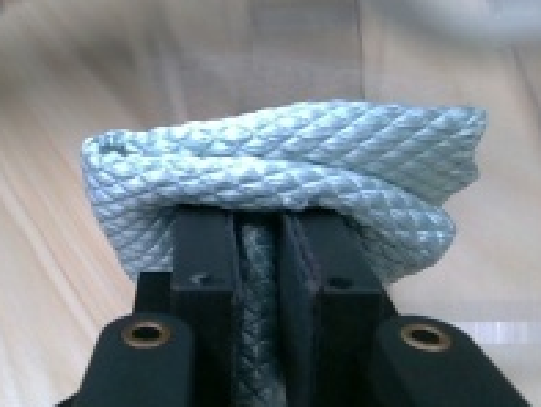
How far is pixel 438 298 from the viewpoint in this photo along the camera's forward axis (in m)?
0.173

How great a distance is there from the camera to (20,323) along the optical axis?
17.3 centimetres

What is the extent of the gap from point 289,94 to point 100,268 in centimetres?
10.2

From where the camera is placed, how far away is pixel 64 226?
198mm

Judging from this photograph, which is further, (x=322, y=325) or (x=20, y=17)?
(x=20, y=17)

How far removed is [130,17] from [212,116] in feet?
0.306

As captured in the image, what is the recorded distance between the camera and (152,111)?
23.7cm

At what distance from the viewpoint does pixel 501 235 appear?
18.6 cm

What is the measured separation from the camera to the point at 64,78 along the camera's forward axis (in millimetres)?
258

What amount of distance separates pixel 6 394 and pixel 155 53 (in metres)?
0.163

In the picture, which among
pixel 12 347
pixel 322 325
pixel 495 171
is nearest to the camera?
pixel 322 325

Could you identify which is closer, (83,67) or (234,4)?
(83,67)

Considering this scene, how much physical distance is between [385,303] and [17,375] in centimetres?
12.8

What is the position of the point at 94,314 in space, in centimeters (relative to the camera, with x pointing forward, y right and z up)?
(17.4, -5.3, -3.3)

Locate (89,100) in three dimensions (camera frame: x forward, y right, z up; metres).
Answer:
(0.246, -0.077, 0.044)

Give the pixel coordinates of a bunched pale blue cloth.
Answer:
(281,177)

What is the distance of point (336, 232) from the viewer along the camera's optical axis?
0.284 ft

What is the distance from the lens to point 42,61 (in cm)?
26.9
